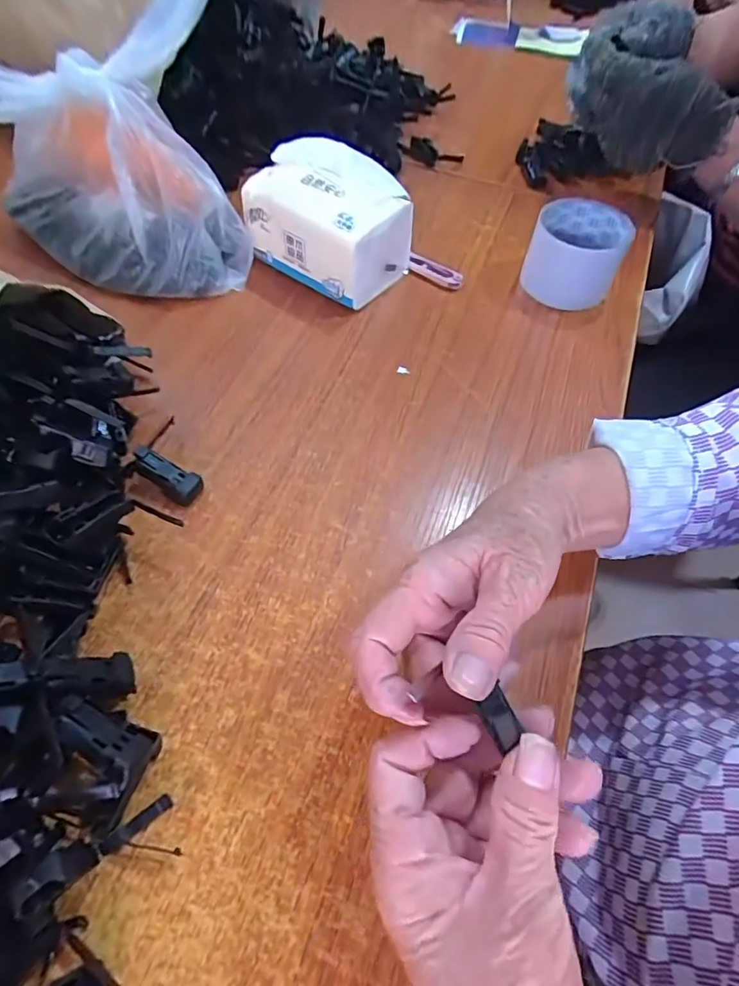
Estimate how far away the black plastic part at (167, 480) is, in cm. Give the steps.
Edges: (133, 456), (201, 493)
True size ≈ 5.3 cm
Size in the image = √((201 - 133)² + (493 - 456)²) = 77 px
Focal length ≈ 510 px
Distance = focal length × true size / size in the image = 510 × 5.3 / 77 = 35.1 cm
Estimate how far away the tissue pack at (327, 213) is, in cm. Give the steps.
Edges: (245, 181), (408, 269)
True size ≈ 17.1 cm
Size in the image = √((408 - 245)² + (269 - 181)²) = 185 px
Distance = focal length × true size / size in the image = 510 × 17.1 / 185 = 47.1 cm
